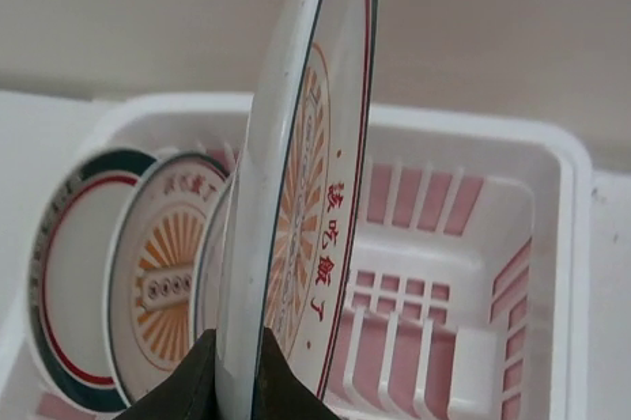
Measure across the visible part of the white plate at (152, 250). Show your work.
Real size ≈ 14.9 cm
Opposite edges: (127, 401), (180, 155)
Apparent size = √((180 - 127)² + (401 - 155)²) = 252 px
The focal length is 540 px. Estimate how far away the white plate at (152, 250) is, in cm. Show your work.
Depth = focal length · real size / apparent size = 540 · 14.9 / 252 = 31.9 cm
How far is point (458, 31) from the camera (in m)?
0.39
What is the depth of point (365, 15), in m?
0.18
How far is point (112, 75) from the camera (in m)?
0.54
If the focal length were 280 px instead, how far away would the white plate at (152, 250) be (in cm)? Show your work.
Depth = focal length · real size / apparent size = 280 · 14.9 / 252 = 16.6 cm
